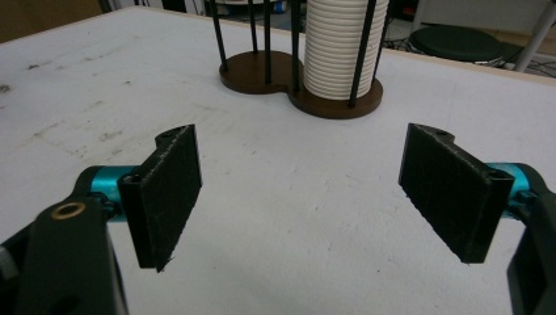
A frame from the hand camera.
the point at x=353, y=176 distance to camera (metres): 0.232
the point at x=409, y=158 camera distance (metres): 0.107
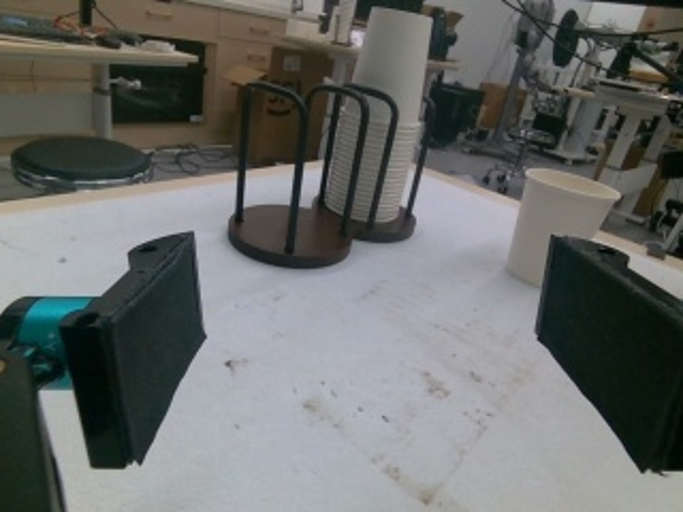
the point at x=543, y=257 distance to camera (metres): 0.397
the point at x=523, y=120 camera distance (metres): 3.871
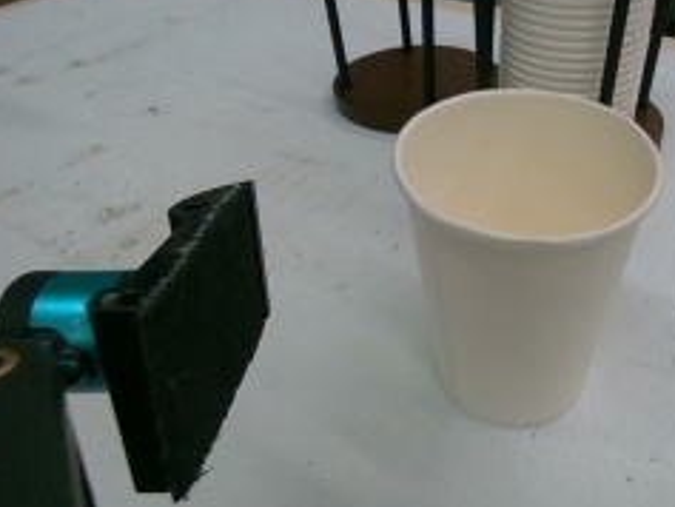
the point at x=582, y=246 distance to camera (metres): 0.142
the point at x=665, y=237 camera distance (metres): 0.258
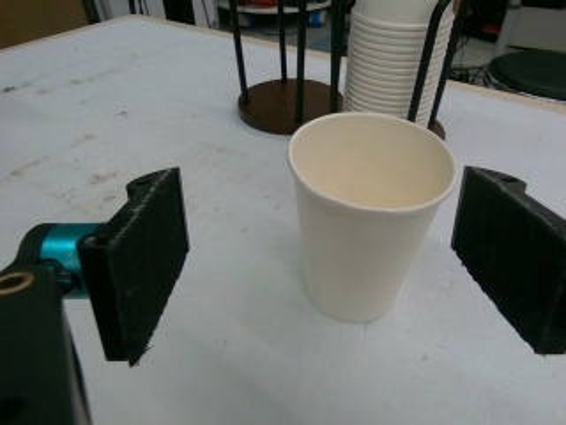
the point at x=151, y=123 distance to camera (metres): 0.382
the point at x=559, y=335 camera distance (metres): 0.074
